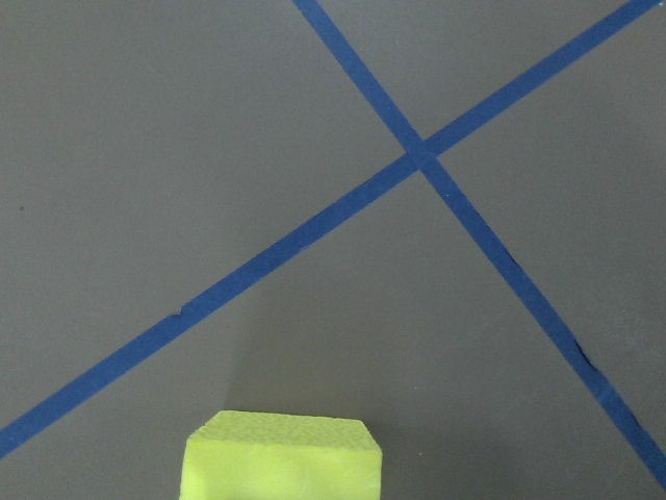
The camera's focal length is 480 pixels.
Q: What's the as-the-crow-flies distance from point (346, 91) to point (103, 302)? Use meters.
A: They're about 0.15 meters apart.
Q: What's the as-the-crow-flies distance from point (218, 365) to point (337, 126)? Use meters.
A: They're about 0.12 meters apart.
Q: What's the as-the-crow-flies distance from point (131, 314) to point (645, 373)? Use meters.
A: They're about 0.24 meters apart.
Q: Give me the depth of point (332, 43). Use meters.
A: Looks like 0.24 meters.
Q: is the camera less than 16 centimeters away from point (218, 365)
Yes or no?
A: no
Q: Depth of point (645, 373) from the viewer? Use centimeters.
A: I'd estimate 22 centimeters.
